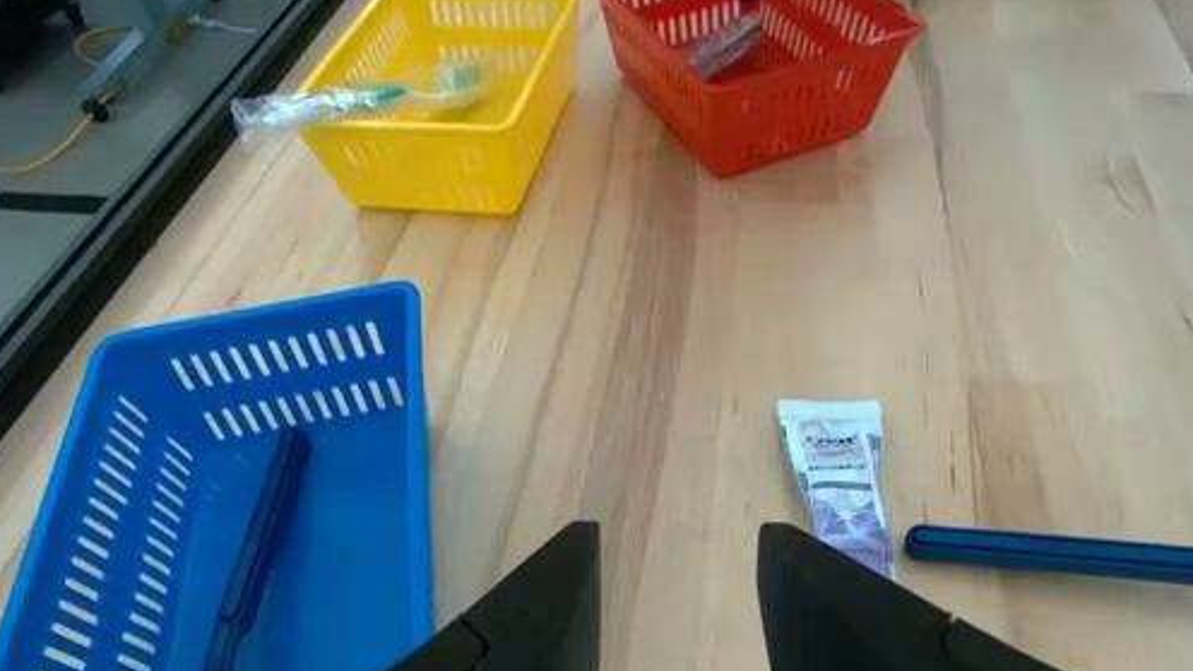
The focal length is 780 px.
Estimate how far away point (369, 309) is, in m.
0.269
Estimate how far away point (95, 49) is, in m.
2.457
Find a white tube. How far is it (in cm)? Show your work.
Pixel: (835, 472)
Edges: (796, 491), (880, 484)
Span in the image = √((880 - 796)² + (491 - 484)²) = 84 px
Physical span ≈ 2.7 cm
Distance from the camera = focal length × physical span / span in the image = 780 × 2.7 / 84 = 25.1 cm
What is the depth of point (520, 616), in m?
0.076
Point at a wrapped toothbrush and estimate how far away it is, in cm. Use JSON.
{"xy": [354, 97], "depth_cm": 35.6}
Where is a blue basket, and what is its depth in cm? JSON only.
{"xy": [200, 503], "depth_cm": 28.5}
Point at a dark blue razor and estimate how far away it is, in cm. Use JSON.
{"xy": [1112, 559], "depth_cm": 23.5}
